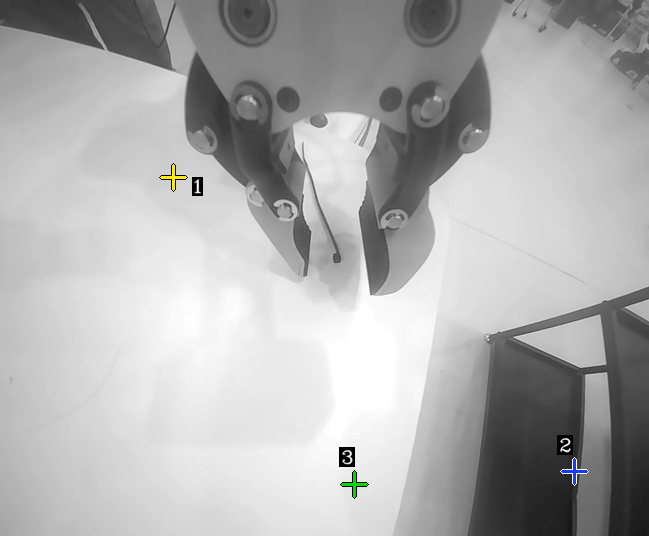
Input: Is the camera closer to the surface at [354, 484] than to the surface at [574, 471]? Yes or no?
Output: yes
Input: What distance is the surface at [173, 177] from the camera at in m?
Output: approx. 0.146 metres
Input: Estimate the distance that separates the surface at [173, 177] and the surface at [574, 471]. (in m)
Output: approx. 1.263 metres
